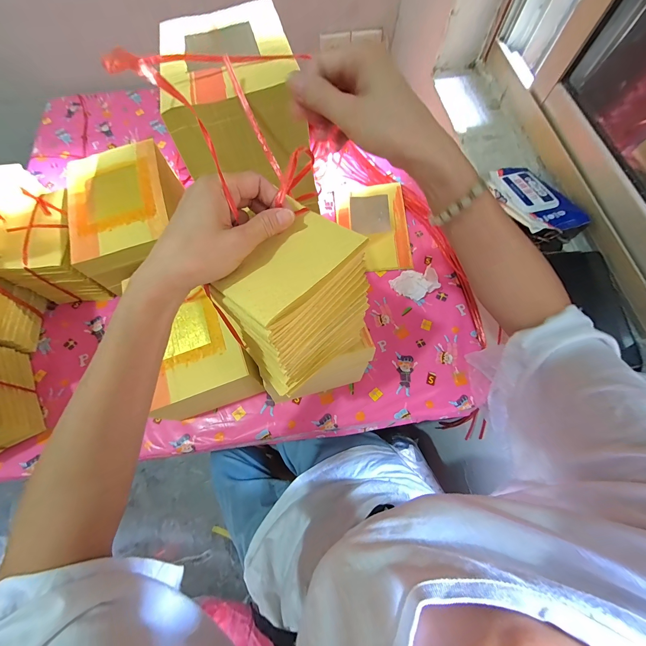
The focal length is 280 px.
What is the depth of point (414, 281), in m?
0.56
